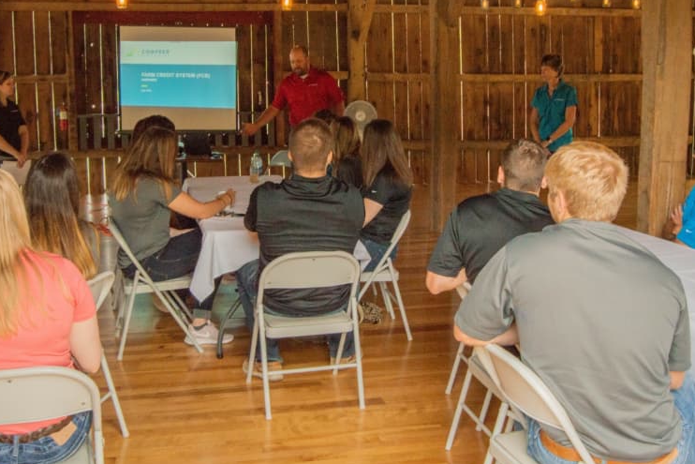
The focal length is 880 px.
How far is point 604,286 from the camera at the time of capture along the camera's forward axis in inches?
84.0

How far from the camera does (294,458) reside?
3577 millimetres

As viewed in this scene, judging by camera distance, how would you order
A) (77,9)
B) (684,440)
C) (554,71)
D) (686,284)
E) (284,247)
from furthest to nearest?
1. (77,9)
2. (554,71)
3. (284,247)
4. (686,284)
5. (684,440)

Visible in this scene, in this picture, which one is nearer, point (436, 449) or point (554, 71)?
point (436, 449)

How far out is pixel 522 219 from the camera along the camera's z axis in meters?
3.24

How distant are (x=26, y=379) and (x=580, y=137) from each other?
1182 centimetres

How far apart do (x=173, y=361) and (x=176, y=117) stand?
749 cm

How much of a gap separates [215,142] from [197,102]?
591 millimetres

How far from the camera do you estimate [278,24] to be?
1169 centimetres

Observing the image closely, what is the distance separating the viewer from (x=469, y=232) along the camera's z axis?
3210mm

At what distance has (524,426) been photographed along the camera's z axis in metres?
2.59

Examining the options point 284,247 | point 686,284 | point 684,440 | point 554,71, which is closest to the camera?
point 684,440

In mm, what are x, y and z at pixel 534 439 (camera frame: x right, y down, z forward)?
(521, 576, 2458)

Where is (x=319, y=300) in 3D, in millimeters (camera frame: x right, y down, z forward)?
(-124, 307, 3970)

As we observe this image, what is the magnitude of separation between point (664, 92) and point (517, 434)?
10.5 feet

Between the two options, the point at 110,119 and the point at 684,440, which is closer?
the point at 684,440

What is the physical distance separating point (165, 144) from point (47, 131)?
24.7 feet

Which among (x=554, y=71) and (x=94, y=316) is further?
(x=554, y=71)

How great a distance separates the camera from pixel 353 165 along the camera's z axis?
531 centimetres

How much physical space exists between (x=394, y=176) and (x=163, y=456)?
80.9 inches

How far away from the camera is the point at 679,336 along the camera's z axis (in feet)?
7.33

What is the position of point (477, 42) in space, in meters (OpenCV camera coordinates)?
(1.88, -2.74, 12.62)

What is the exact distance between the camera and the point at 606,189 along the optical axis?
7.13ft
